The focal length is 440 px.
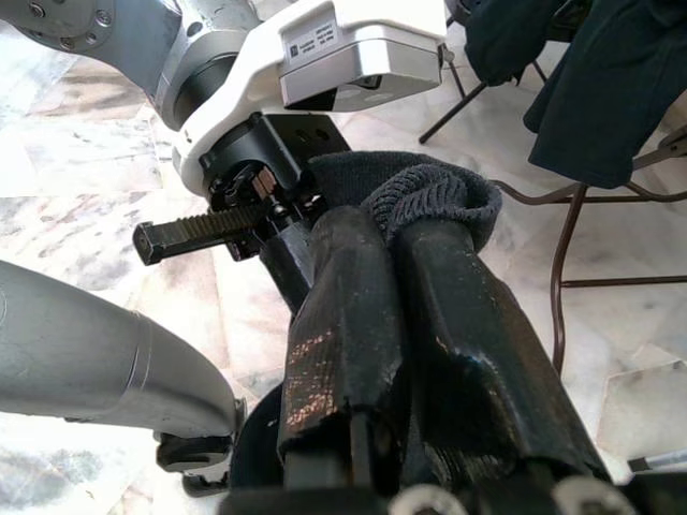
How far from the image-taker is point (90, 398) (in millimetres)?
319

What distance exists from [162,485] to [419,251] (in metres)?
0.93

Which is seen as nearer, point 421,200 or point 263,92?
point 421,200

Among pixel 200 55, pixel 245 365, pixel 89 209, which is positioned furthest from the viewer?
pixel 89 209

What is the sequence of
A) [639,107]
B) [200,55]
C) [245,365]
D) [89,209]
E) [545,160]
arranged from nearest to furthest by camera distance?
[200,55]
[639,107]
[545,160]
[245,365]
[89,209]

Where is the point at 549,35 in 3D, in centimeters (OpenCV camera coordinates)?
(29.8, -31.4, 63.5)

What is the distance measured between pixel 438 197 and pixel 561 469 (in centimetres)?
4.9

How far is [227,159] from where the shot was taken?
0.14 m

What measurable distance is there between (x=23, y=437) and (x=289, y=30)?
104.4 centimetres

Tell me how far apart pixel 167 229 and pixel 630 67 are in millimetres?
507

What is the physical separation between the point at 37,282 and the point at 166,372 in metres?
0.12

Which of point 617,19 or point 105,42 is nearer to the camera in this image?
point 105,42

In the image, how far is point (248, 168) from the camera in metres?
0.15

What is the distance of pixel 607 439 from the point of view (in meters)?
0.80

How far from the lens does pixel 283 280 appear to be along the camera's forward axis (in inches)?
6.17

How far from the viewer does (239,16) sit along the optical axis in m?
0.18

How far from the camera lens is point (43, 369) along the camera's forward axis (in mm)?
288

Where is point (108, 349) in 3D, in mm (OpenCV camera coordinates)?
(-176, 73, 324)

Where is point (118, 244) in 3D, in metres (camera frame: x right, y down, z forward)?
(-0.579, -0.018, 1.113)

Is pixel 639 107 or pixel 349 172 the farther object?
pixel 639 107

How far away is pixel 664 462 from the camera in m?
0.79

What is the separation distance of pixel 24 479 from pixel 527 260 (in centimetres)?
112.0

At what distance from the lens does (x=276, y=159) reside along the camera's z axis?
0.458ft
